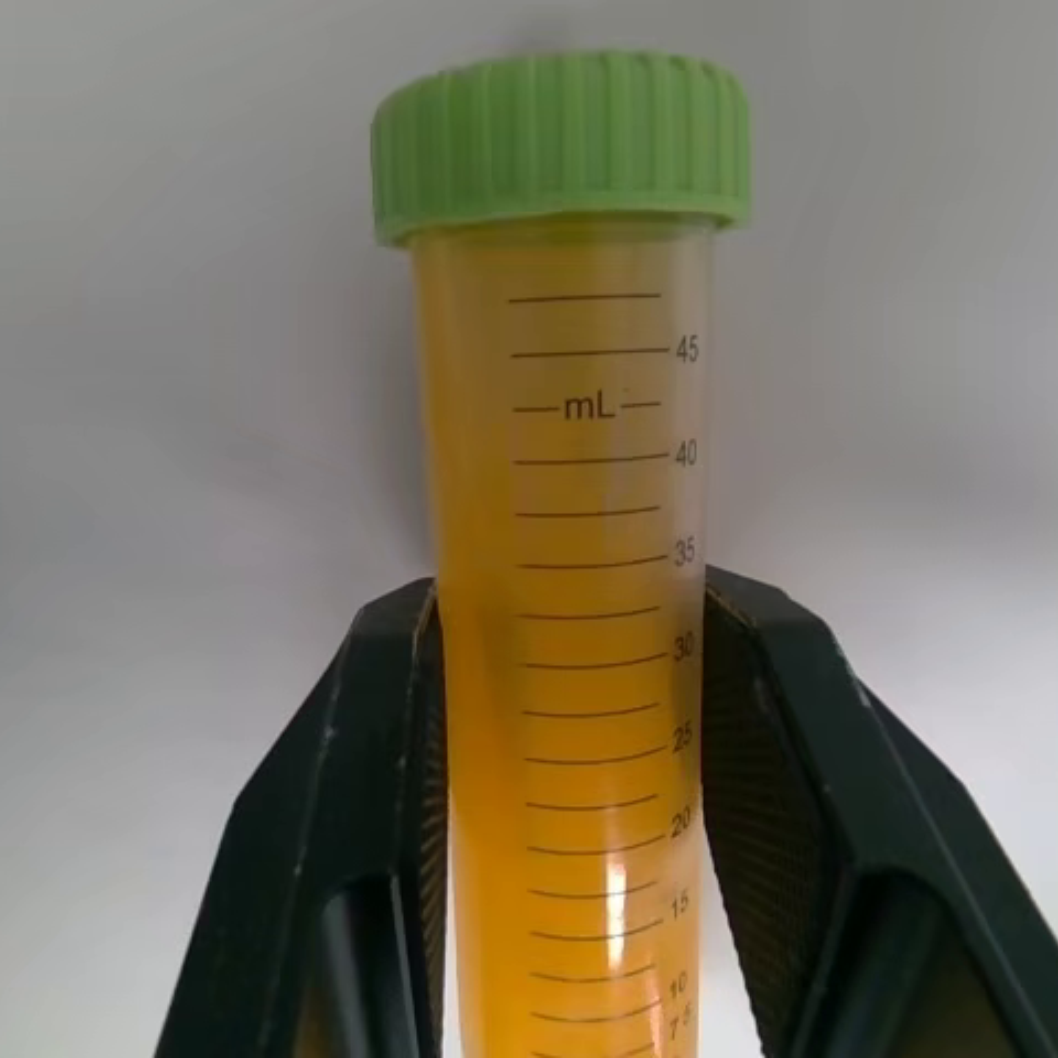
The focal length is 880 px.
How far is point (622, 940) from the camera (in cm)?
8.6
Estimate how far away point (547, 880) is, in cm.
8.5
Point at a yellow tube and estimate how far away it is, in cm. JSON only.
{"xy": [567, 325], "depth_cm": 7.1}
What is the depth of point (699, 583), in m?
0.082
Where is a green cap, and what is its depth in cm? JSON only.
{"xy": [583, 131], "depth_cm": 6.6}
